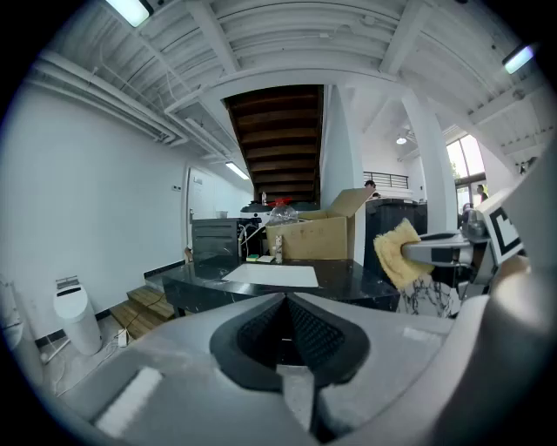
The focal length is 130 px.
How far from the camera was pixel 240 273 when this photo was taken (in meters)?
0.60

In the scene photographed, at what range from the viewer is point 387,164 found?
3.48 metres

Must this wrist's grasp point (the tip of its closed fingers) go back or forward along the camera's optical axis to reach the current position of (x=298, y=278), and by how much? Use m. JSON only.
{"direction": "forward", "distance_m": 0.450}

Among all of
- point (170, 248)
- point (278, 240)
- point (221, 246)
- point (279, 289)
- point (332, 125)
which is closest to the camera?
point (279, 289)

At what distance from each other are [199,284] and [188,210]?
2722 mm

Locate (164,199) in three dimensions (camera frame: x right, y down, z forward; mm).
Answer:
(-2118, -453, 1870)

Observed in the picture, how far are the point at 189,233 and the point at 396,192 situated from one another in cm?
629.3

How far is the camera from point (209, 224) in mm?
1107

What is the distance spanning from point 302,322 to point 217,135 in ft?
10.05

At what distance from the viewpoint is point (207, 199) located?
3.12 m

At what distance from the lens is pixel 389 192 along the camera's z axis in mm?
3724

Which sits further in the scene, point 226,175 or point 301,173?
point 226,175

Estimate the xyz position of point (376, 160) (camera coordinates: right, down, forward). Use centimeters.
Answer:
(314.1, -214.4, 354.9)

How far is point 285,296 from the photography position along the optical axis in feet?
0.32

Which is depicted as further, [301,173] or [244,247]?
[301,173]

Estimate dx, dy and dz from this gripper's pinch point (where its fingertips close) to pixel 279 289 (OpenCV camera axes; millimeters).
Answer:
(-16, 185, 345)

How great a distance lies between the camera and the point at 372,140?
3.16m

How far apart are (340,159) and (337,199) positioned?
46.5cm

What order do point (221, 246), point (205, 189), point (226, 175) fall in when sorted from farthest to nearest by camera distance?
point (226, 175) > point (205, 189) > point (221, 246)

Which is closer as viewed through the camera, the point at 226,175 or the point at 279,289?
the point at 279,289

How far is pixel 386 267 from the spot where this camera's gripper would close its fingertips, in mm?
183

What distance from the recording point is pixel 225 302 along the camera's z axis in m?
0.41

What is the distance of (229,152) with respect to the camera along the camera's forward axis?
2.73m

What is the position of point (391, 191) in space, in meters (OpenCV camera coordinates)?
(3.797, -1.180, 3.708)

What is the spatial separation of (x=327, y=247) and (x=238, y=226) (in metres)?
0.74

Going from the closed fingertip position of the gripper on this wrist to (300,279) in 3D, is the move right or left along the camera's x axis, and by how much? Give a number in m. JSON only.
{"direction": "right", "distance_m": 0.076}

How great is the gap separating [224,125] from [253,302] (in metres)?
2.46
